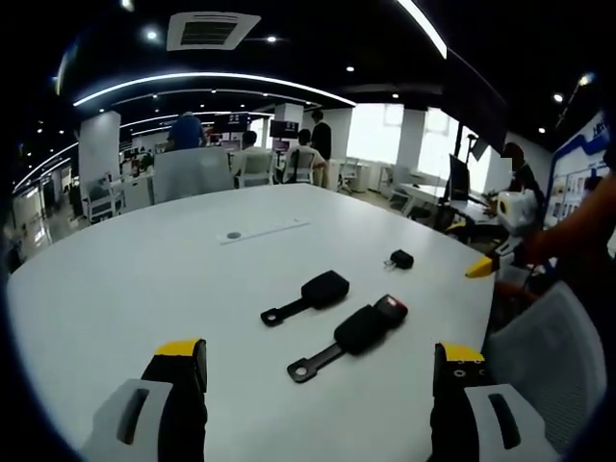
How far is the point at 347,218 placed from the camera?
712 millimetres

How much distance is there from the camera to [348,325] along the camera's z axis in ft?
0.846

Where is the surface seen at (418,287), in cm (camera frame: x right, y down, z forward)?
(20.8, 8.3, 38.2)

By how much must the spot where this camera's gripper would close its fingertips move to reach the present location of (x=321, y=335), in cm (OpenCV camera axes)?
(0.2, 6.4, 15.0)

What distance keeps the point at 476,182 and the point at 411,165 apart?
1.534 metres

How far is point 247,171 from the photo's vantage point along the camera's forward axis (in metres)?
2.334

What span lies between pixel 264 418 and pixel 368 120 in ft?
18.205

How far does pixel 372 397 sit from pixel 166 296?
35.2 centimetres

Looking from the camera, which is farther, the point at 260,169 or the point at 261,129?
the point at 261,129

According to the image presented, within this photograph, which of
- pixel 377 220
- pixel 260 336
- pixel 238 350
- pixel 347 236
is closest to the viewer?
pixel 238 350

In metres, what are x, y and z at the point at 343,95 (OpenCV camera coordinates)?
(0.663, -3.965, 4.240)

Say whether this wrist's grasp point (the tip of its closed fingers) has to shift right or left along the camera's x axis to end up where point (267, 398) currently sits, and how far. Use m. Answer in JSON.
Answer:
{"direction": "left", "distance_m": 0.059}

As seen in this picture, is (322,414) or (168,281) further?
(168,281)

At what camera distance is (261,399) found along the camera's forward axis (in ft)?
0.561

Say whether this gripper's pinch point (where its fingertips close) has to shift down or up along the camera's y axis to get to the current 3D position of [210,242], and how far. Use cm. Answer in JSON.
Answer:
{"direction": "up", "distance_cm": 7.2}

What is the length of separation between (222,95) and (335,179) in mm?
3936

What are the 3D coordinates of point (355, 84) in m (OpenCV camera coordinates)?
(0.849, -3.659, 3.445)

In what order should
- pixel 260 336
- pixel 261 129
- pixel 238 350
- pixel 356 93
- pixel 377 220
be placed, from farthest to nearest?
1. pixel 261 129
2. pixel 356 93
3. pixel 377 220
4. pixel 260 336
5. pixel 238 350

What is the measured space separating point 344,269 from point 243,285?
0.204 metres

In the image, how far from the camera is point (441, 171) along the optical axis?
350.4 cm

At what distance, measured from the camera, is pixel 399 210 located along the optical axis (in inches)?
92.17

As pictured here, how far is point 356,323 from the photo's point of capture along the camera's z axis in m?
0.258

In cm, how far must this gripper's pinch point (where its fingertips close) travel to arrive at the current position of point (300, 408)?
12.8

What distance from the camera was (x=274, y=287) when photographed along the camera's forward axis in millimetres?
347

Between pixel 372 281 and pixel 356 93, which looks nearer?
pixel 372 281

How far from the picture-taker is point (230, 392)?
6.74 inches

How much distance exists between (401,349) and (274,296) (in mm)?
215
